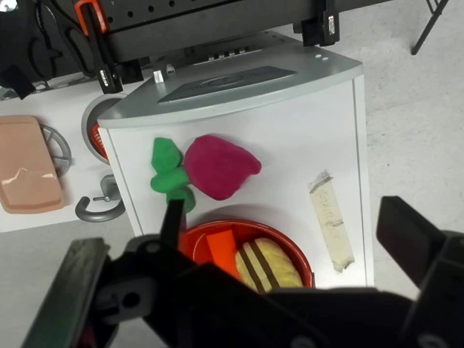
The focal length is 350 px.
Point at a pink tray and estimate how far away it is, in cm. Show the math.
Location: (20, 164)
Edges: (1, 116), (36, 213)
Apparent span = √((36 - 1)² + (213 - 116)²) = 103 px
Physical span ≈ 22.3 cm
Distance from the camera = focal length × physical span / apparent span = 350 × 22.3 / 103 = 75.8 cm
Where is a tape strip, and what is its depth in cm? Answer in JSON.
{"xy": [330, 222], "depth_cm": 37.5}
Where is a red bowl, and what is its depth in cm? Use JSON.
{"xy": [258, 226], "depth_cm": 34.5}
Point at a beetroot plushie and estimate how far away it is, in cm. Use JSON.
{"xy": [221, 166], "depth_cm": 31.2}
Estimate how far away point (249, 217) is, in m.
0.379
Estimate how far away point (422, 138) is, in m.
1.143
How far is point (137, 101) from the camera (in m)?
0.384
